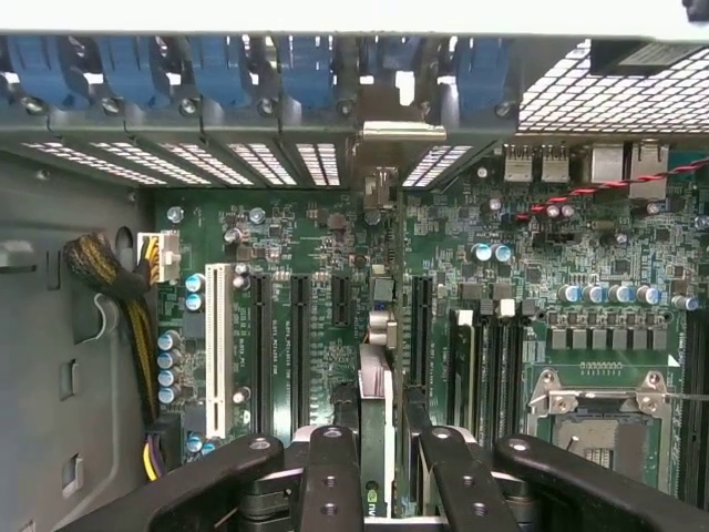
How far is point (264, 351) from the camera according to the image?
0.731 ft

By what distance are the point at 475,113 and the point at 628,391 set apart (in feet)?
0.62

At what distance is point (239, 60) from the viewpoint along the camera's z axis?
0.320ft

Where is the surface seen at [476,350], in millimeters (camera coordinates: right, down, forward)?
(63, 40, 221)

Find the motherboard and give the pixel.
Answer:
[299,221]

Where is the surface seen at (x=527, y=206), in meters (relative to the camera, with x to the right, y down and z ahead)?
(0.089, -0.033, 0.222)

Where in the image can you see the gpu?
(378,388)

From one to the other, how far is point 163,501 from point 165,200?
0.17m

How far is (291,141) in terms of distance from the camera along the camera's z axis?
0.12m

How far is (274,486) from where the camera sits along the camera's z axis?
95 millimetres

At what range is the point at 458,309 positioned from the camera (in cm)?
22.4

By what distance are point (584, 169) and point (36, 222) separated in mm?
224

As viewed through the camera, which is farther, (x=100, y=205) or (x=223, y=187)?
(x=223, y=187)

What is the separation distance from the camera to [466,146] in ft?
0.42

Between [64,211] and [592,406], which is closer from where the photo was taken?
[64,211]

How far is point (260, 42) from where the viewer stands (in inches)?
4.02

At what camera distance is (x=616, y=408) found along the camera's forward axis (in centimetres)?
22.5

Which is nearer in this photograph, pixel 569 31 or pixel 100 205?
pixel 569 31
